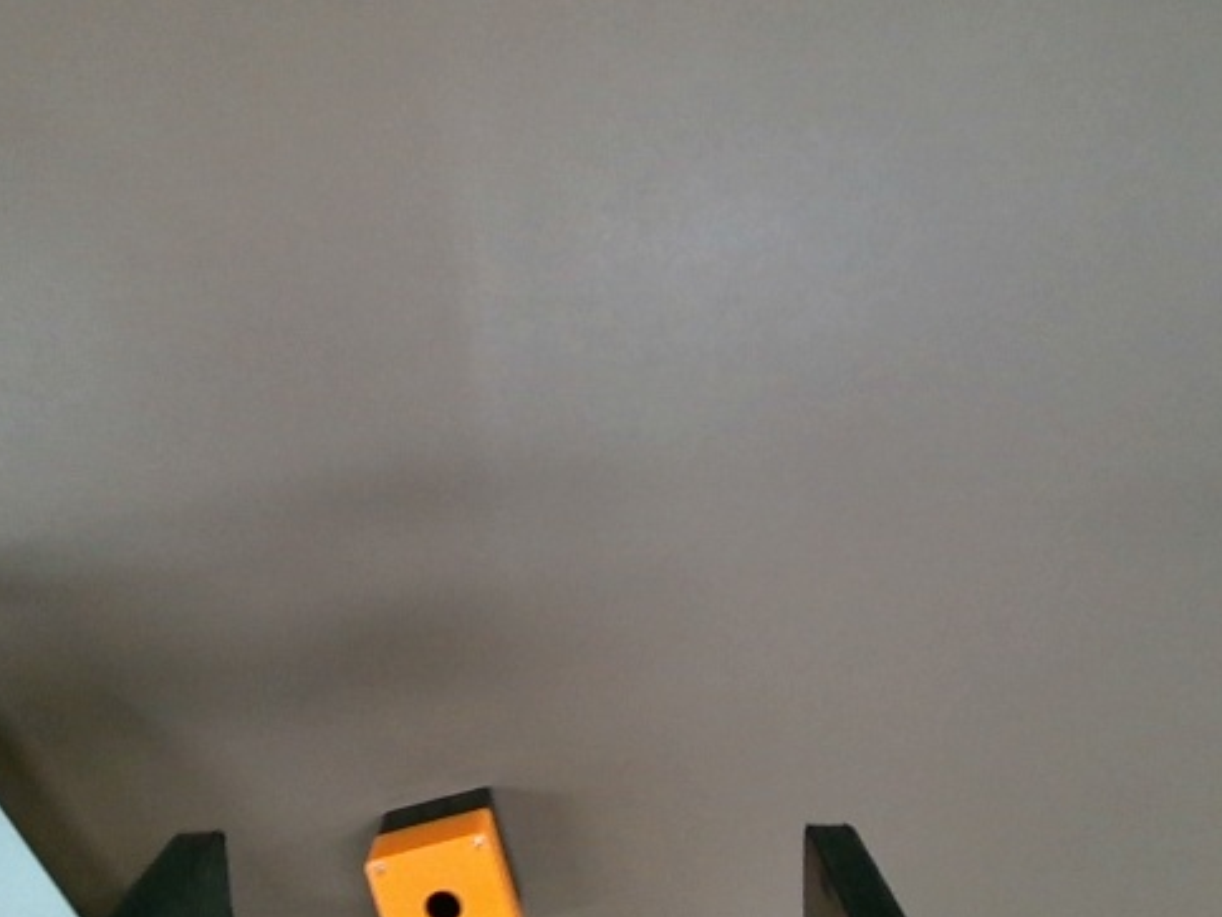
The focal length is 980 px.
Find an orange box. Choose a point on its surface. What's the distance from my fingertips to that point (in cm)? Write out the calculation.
Where the fingertips would meet: pixel (517, 842), depth ≈ 16.4 cm
Orange box: pixel (438, 860), depth ≈ 56.0 cm
Ahead = object depth - fingertip depth = 56.0 - 16.4 = 39.6 cm
Right of the fingertips ≈ -7.2 cm
Down from the fingertips ≈ 15.5 cm
Distance = sqrt(ahead^2 + right^2 + down^2) = sqrt(39.6^2 + (-7.2)^2 + 15.5^2) = 43.1 cm
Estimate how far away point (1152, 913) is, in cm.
64.6
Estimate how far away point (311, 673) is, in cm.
60.7
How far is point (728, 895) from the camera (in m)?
0.64
